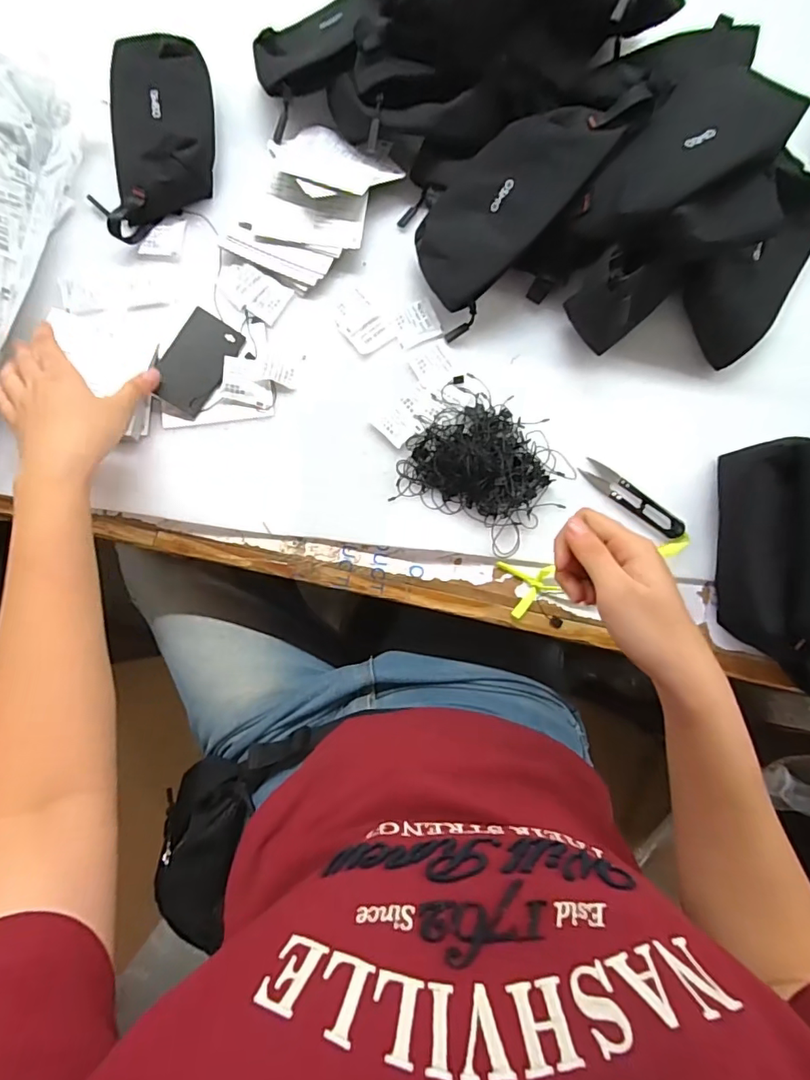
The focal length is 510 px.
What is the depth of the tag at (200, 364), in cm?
46.0
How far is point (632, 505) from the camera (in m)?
0.446
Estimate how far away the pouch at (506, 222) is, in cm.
44.4
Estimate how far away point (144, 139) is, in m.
0.462
